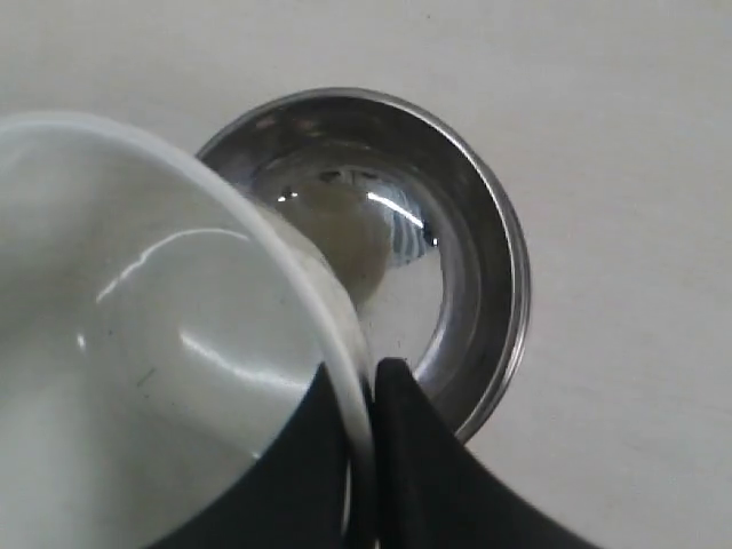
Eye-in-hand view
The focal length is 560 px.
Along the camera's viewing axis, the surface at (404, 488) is 2.8 in out.
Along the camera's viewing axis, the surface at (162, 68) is 13.3 in out.
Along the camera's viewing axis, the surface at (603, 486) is 8.6 in out.
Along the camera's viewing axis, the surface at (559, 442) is 8.9 in out.
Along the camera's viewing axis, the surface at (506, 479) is 9.2 in out.
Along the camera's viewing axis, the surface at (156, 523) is 5.9 in out.
